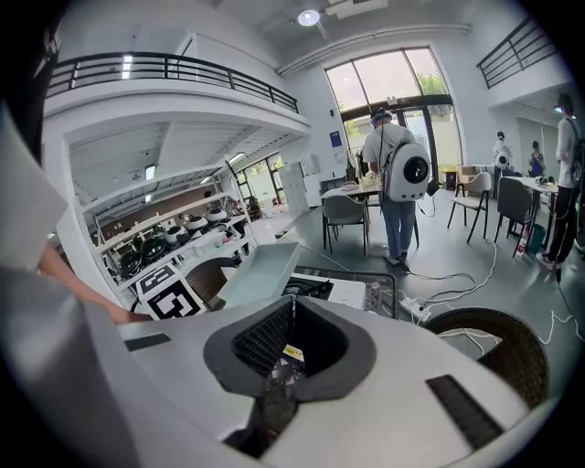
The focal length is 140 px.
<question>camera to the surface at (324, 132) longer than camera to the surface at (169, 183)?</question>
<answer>yes</answer>
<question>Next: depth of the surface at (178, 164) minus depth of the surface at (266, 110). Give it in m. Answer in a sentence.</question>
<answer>The distance from the camera to the surface at (178, 164) exceeds that to the surface at (266, 110) by 0.89 meters.</answer>
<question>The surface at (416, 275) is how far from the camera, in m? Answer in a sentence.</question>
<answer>The camera sees the surface at (416, 275) at a depth of 1.05 meters.</answer>
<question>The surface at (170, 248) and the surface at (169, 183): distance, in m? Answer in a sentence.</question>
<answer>The surface at (170, 248) and the surface at (169, 183) sit about 0.96 meters from each other.</answer>
